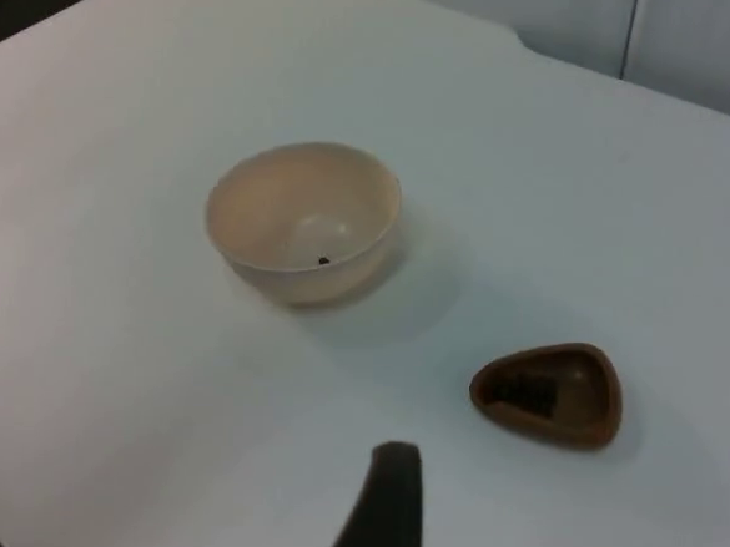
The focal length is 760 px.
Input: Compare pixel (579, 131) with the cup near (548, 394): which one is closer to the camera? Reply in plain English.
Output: The cup near (548, 394) is the nearer one.
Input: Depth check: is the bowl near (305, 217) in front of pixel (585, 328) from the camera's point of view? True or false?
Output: False
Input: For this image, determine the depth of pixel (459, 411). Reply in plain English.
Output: I'd estimate 50.4 cm.
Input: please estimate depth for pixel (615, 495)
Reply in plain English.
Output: The depth is 45.4 cm.
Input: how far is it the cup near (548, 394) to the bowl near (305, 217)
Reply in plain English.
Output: 25.1 cm or so.
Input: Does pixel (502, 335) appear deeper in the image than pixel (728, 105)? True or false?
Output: False
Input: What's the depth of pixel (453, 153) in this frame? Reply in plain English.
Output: Somewhere near 70.1 cm.
